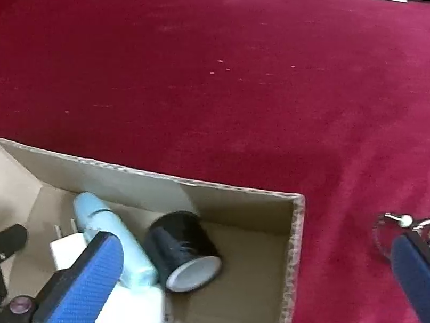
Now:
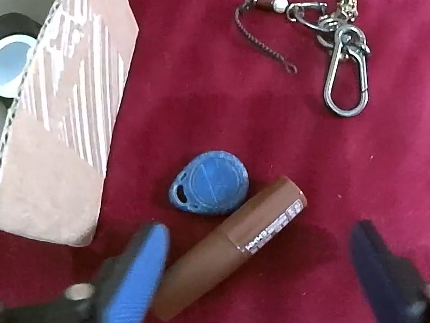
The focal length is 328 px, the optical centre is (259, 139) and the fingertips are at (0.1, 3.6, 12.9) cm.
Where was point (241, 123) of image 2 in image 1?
[372, 317]
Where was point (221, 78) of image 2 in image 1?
[358, 281]
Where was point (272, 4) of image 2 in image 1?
[399, 221]
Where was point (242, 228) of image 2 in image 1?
out of view
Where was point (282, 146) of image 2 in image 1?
out of view
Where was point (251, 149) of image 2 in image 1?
out of view
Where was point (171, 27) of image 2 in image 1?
[319, 231]
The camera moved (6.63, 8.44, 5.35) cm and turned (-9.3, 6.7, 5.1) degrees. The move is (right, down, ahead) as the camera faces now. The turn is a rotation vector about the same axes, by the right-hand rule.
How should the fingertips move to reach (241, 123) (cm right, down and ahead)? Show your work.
In image 1: (372, 317)
Lens distortion: too large to triangulate
Depth ≈ 14.7 cm
Right of the camera = (x − centre x) × depth ÷ focal length = (241 − 259) × 14.7 ÷ 328 = -0.8 cm
Down from the camera = (y − centre y) × depth ÷ focal length = (123 − 139) × 14.7 ÷ 328 = -0.7 cm
Offset = (right, down, depth) − fingertips = (-0.8, -0.7, 14.7) − (0.1, 3.6, 12.9) = (-0.9, -4.3, 1.8) cm
Is that point where the fingertips would close? no
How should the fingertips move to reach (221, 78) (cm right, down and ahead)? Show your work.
In image 1: (358, 281)
Lens distortion: too large to triangulate
Depth ≈ 15.5 cm
Right of the camera = (x − centre x) × depth ÷ focal length = (221 − 259) × 15.5 ÷ 328 = -1.8 cm
Down from the camera = (y − centre y) × depth ÷ focal length = (78 − 139) × 15.5 ÷ 328 = -2.9 cm
Offset = (right, down, depth) − fingertips = (-1.8, -2.9, 15.5) − (0.1, 3.6, 12.9) = (-1.9, -6.5, 2.6) cm
Is that point where the fingertips would close? no
